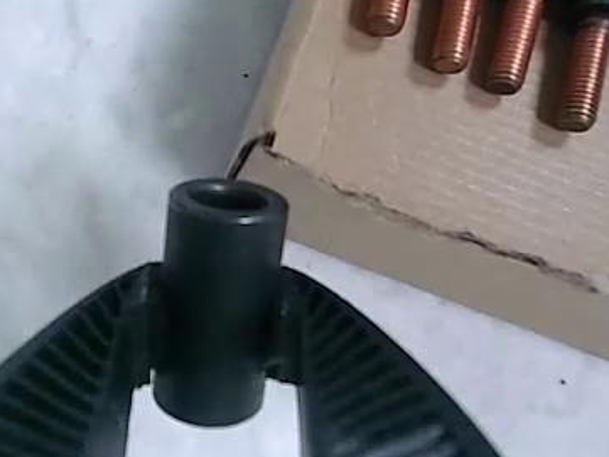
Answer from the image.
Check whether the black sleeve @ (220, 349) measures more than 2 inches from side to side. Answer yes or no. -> no
